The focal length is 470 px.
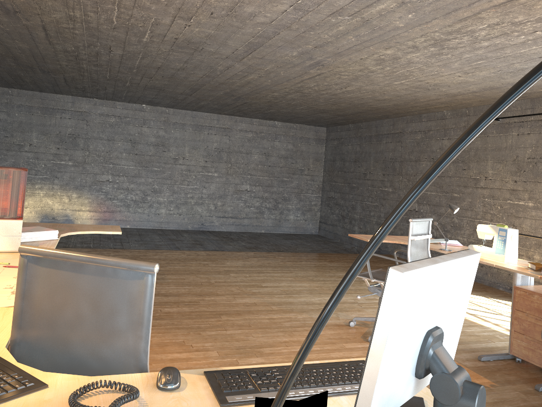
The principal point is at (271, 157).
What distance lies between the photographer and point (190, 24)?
159 inches

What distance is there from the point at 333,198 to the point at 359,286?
506cm

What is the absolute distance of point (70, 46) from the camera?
5.24m

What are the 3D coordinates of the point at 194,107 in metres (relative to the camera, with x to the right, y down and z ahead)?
(-1.57, -1.04, 9.58)

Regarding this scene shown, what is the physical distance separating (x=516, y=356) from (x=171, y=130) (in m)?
7.96

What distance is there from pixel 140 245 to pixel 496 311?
5345 mm

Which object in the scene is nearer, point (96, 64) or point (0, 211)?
point (0, 211)

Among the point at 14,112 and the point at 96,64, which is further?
the point at 14,112

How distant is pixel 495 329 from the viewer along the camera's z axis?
438cm

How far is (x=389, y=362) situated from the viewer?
87 centimetres

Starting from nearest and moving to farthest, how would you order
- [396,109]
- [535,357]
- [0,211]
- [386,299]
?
[386,299] → [535,357] → [0,211] → [396,109]

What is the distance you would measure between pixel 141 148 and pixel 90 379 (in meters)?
9.04

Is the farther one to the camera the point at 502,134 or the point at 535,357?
the point at 502,134

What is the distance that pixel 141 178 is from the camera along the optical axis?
32.3ft

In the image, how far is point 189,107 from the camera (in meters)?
9.64

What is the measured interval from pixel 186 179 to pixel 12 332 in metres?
8.91

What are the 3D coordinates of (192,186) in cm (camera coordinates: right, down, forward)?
(-172, 63, 1024)

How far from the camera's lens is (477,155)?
6776 millimetres

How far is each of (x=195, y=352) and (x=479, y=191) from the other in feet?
16.3

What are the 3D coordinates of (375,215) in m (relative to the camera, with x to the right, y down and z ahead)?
(2.02, 1.11, 9.09)

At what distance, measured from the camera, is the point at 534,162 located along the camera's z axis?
19.3ft

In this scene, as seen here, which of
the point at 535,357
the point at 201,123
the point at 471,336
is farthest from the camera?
the point at 201,123

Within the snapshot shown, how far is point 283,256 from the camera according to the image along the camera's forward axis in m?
7.41
